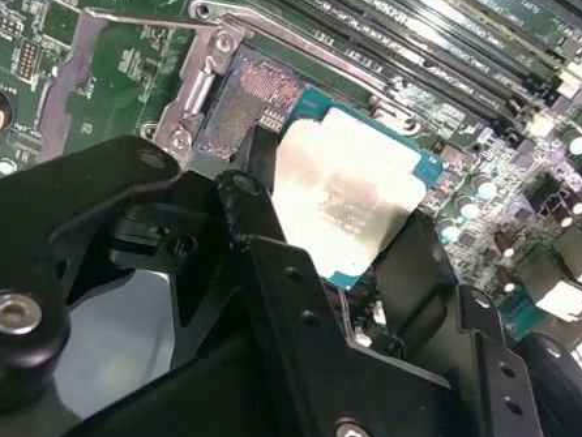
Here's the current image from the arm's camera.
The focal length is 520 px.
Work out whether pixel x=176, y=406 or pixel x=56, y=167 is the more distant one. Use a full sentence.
Comparing pixel x=56, y=167 and pixel x=176, y=406, the more distant object is pixel x=56, y=167.
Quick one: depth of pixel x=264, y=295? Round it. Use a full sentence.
Seen from the camera, pixel x=264, y=295 lies at a depth of 8 cm.
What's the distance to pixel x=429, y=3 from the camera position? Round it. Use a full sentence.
The estimated depth of pixel x=429, y=3 from the camera is 19 cm.
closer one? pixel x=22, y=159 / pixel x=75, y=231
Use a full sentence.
Comparing pixel x=22, y=159 with pixel x=75, y=231, the nearer to the camera is pixel x=75, y=231.
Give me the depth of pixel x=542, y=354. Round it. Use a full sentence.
In this image, the depth of pixel x=542, y=354 is roughly 11 cm.
